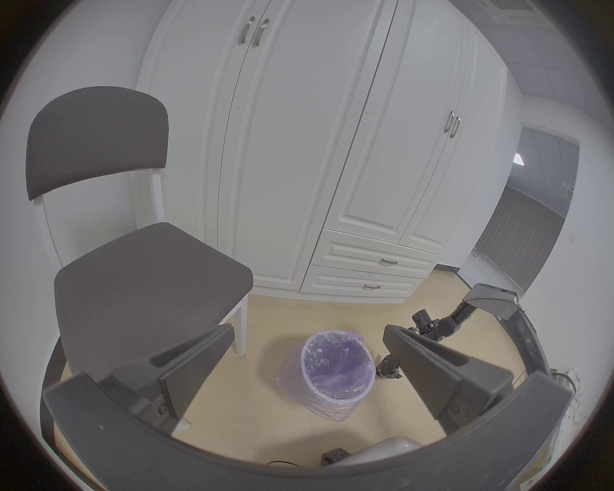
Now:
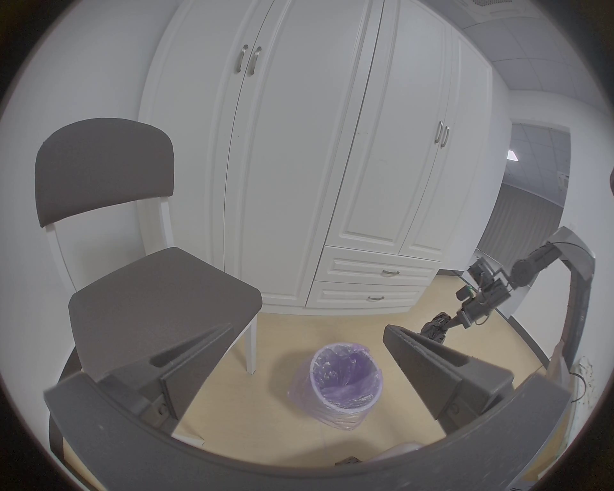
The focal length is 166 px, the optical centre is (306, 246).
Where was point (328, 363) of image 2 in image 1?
[320, 350]
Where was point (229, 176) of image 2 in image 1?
[227, 149]
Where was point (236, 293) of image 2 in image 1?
[226, 271]
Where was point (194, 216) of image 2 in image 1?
[188, 191]
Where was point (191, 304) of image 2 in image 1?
[177, 281]
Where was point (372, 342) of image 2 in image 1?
[366, 331]
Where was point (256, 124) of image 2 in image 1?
[258, 96]
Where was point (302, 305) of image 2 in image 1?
[296, 289]
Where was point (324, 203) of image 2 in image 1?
[325, 183]
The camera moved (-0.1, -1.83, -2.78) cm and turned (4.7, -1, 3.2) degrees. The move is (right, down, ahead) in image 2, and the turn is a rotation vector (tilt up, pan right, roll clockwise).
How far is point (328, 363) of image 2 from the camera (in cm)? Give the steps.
Same point in image 1: (320, 350)
Lens distortion: too large to triangulate
Depth by eye ≈ 48.0 cm
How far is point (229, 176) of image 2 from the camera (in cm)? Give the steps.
Same point in image 1: (227, 149)
Lens distortion: too large to triangulate
Depth by eye ≈ 50.2 cm
